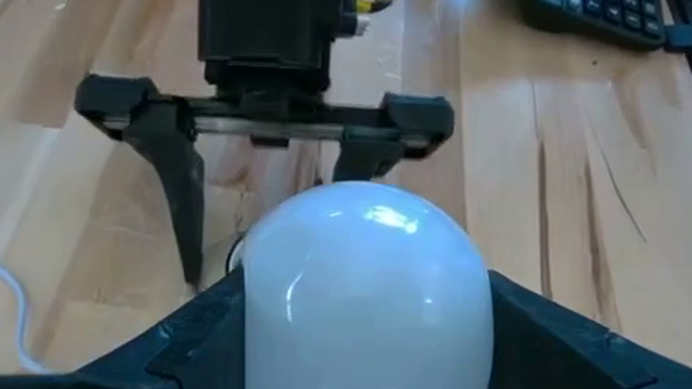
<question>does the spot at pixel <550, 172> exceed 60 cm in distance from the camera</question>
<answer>No.</answer>
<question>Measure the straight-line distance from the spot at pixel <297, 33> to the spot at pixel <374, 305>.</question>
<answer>The 3D distance between the spot at pixel <297, 33> and the spot at pixel <374, 305> comes to 13.2 cm.</answer>
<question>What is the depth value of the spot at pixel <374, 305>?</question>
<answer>In camera coordinates, the spot at pixel <374, 305> has a depth of 8.7 cm.</answer>
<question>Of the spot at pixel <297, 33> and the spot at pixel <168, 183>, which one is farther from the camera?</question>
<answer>Of the spot at pixel <168, 183> and the spot at pixel <297, 33>, the one farther from the camera is the spot at pixel <168, 183>.</answer>
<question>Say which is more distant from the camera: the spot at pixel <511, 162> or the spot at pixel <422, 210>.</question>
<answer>Measured from the camera, the farther of the spot at pixel <511, 162> and the spot at pixel <422, 210> is the spot at pixel <511, 162>.</answer>
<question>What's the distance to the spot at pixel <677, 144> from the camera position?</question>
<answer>The estimated depth of the spot at pixel <677, 144> from the camera is 36.3 cm.</answer>
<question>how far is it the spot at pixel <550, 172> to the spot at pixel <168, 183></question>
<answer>Measured point to point, the spot at pixel <550, 172> and the spot at pixel <168, 183> are 24.7 cm apart.</answer>
